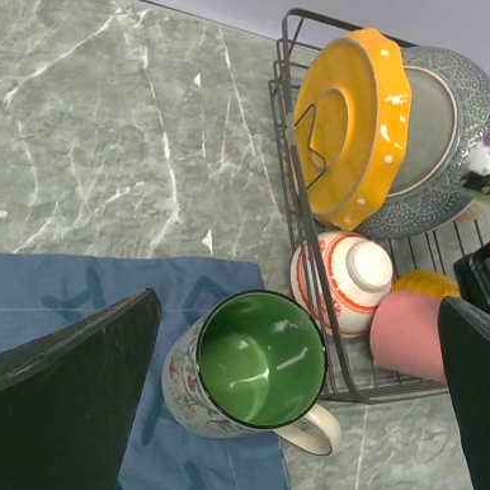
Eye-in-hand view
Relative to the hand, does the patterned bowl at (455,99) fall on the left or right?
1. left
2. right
2.
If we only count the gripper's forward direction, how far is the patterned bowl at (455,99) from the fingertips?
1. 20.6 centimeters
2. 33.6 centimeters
2.
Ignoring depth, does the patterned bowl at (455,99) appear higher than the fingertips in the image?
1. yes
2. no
1.
